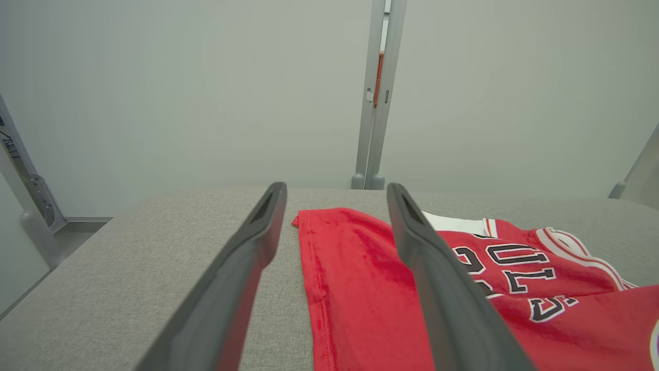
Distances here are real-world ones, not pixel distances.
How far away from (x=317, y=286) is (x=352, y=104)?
0.548 metres

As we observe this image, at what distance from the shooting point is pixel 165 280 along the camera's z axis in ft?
0.908

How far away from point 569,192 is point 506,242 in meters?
0.898

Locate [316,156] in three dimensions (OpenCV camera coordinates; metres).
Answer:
(-0.036, -0.063, 0.771)

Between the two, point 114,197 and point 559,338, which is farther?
point 114,197

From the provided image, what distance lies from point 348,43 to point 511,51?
43.9cm

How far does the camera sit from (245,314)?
67 mm

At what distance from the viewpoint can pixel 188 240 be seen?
1.089 feet

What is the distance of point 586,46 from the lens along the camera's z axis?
654mm

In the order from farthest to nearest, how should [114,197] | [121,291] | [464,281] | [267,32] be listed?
[114,197], [267,32], [121,291], [464,281]

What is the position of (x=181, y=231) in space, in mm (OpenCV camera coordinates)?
(-205, 77, 349)

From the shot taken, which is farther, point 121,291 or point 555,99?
point 555,99

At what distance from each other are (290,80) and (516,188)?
84.1cm

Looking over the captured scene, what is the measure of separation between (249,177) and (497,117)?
2.533 ft

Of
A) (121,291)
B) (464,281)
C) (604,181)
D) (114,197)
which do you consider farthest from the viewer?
(604,181)

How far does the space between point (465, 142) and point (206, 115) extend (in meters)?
0.765

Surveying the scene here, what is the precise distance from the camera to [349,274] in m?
0.277

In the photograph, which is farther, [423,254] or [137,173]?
[137,173]

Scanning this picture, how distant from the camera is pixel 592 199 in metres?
0.502

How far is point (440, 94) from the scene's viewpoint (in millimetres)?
698

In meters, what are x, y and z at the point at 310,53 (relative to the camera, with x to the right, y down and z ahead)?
(-0.045, -0.314, 0.636)

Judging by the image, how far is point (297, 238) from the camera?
34.0 cm

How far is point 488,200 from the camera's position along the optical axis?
0.471 m
